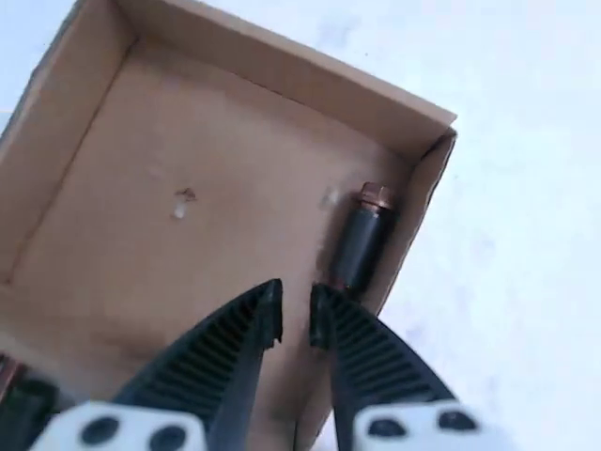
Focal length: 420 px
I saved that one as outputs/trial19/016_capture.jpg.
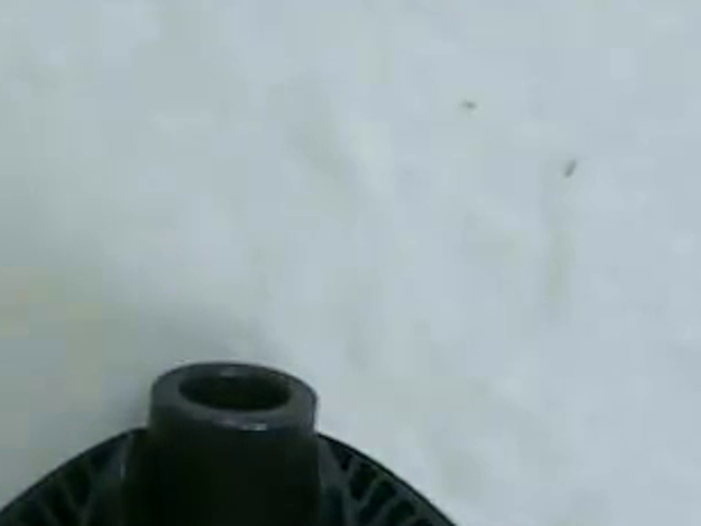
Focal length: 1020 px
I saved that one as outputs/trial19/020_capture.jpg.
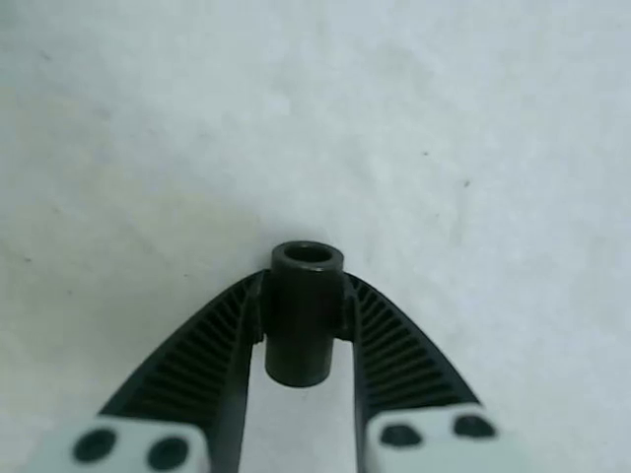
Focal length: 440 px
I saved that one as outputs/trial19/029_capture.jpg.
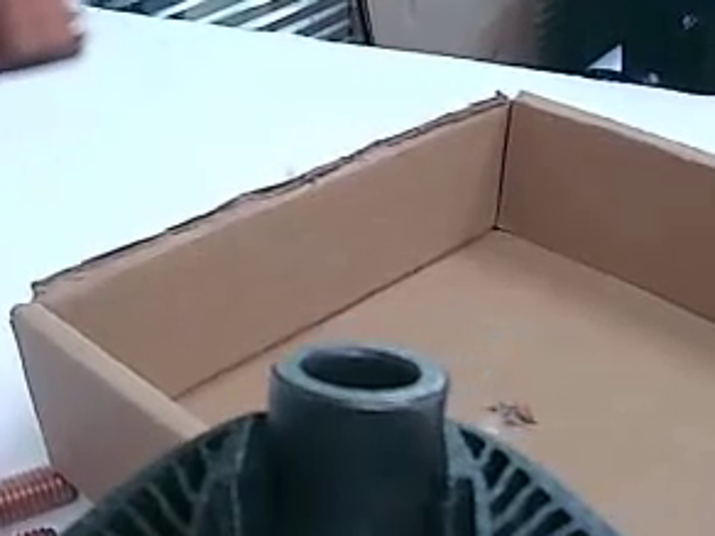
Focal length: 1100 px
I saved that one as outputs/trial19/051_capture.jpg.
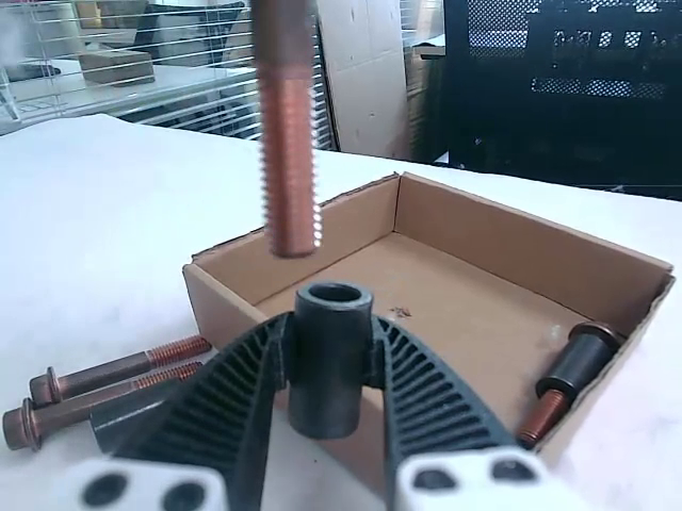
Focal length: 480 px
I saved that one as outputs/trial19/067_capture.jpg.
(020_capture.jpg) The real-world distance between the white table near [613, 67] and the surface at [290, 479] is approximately six centimetres.
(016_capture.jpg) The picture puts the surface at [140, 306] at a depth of twenty centimetres.
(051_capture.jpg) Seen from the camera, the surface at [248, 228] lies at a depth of twenty-five centimetres.
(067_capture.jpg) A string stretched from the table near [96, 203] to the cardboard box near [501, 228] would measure thirty-one centimetres.
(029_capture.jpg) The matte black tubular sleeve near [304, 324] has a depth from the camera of twelve centimetres.
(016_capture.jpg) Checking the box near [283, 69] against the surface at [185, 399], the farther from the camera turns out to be the box near [283, 69].
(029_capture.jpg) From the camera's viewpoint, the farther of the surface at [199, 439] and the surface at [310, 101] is the surface at [310, 101].
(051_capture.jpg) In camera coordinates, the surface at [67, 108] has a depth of forty-two centimetres.
